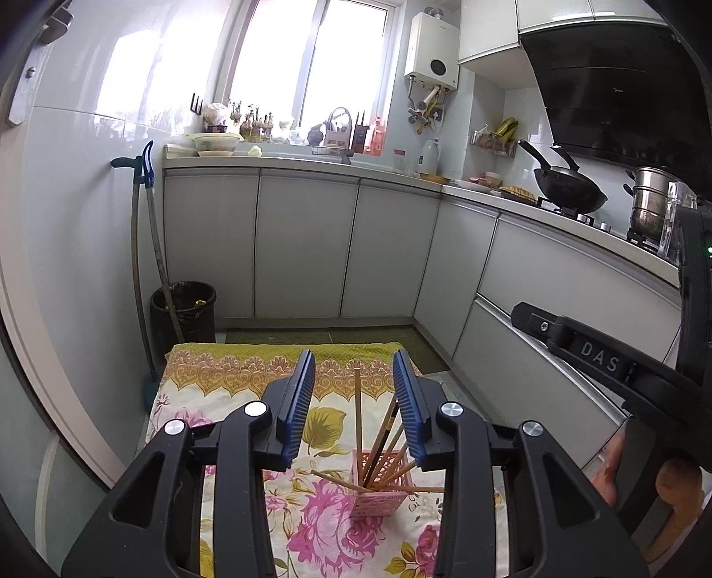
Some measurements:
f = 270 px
Work out how far the spot at (403, 343) is from the camera's viewpoint. Roughly is fine. Answer: 1338 millimetres
Work out how far the spot at (320, 313) is from the camera's viewpoint. Roughly is fine. Answer: 1280 millimetres
Work out how far the spot at (382, 475) is from the camera's viewpoint. Roughly is fine. Answer: 326 millimetres
Work out how far the spot at (579, 235) is from the camera's viewpoint. Roughly is fine. Answer: 543 millimetres
Work out how far the spot at (318, 287) is from the camera's viewpoint. Roughly is fine. Answer: 1218 millimetres
Work out how far the spot at (144, 156) is from the camera's viewpoint. Roughly is fine. Answer: 451 millimetres
Camera-to-spot at (175, 231) range? Roughly is fine. Answer: 915 millimetres
How far is the spot at (318, 287) from the spot at (579, 235)? Roughly is fine. Answer: 1027 millimetres
